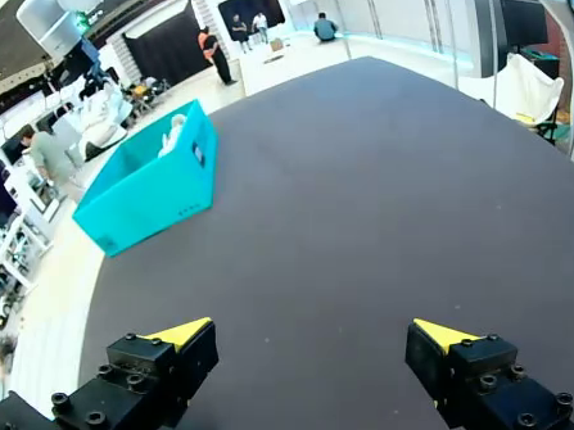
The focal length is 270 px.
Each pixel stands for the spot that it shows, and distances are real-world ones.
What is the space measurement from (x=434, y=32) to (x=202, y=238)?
4046mm

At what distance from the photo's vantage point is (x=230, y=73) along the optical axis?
559.2cm

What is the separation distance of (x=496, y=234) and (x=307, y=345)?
26.5cm

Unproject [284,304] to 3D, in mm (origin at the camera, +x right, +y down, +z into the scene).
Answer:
(-4, 106, 311)

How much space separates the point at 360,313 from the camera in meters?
0.27

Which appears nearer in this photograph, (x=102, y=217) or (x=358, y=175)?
(x=358, y=175)

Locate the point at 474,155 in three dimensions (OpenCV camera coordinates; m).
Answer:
(0.309, -0.101, 0.367)

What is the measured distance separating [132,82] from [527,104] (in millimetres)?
7962

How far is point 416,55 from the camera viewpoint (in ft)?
10.31

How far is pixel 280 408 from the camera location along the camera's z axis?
222 mm

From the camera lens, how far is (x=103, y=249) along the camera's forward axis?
0.52 m

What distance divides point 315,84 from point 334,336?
2.683ft

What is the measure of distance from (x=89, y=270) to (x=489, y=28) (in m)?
3.85

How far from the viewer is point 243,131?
0.74 m

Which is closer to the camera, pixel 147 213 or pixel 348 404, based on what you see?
pixel 348 404

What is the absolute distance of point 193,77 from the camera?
6.60 meters

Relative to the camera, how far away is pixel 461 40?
232.9 centimetres

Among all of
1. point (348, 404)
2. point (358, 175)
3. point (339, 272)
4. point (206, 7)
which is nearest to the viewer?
point (348, 404)

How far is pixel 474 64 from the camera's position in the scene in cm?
146.3

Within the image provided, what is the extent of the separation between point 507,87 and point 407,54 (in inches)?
113.01

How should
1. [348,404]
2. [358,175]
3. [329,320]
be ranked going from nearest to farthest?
[348,404] → [329,320] → [358,175]

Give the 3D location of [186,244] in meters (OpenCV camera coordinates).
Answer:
(-0.179, 0.051, 0.460)

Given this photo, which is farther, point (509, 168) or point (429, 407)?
point (509, 168)
